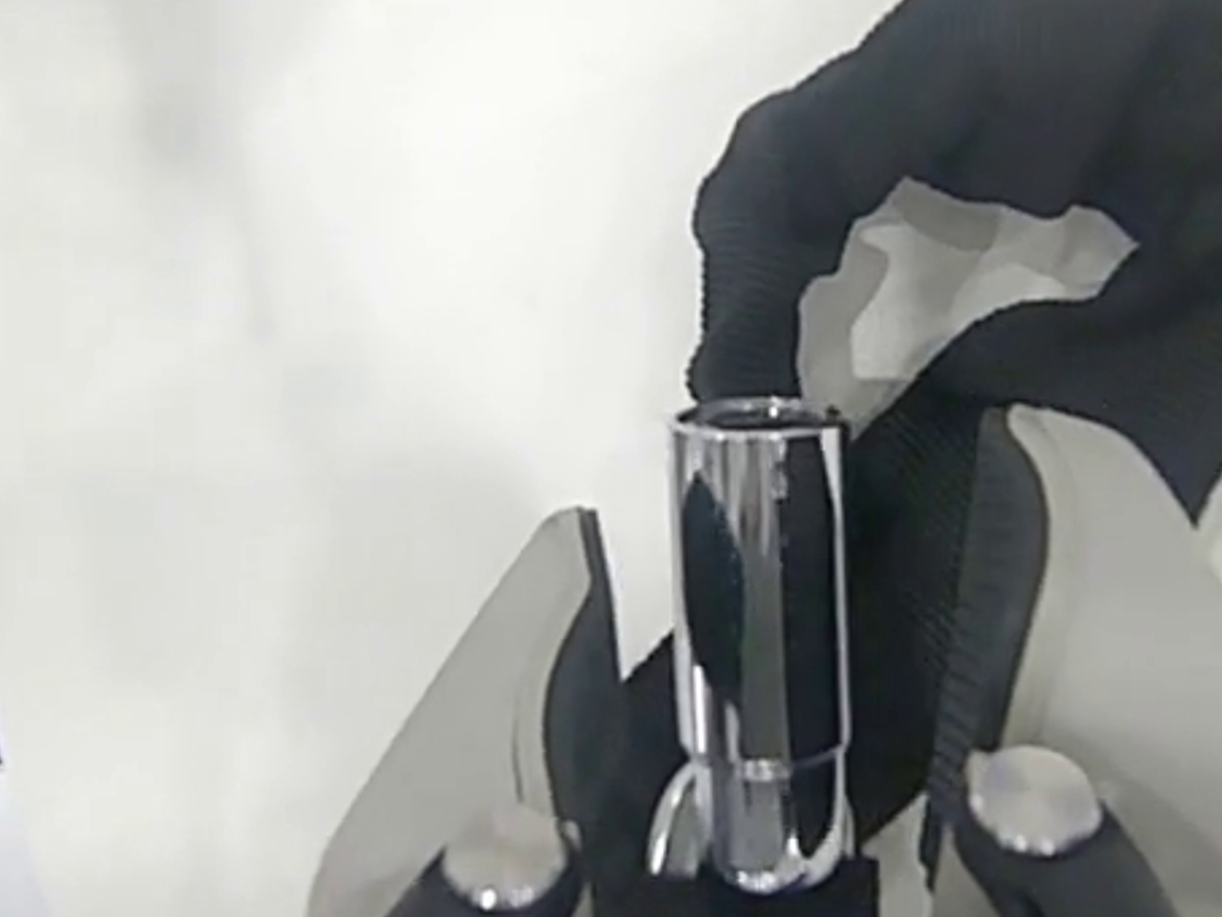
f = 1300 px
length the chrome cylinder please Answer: Approximately 4.2 cm.
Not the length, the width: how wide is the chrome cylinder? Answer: Approximately 1.3 cm.
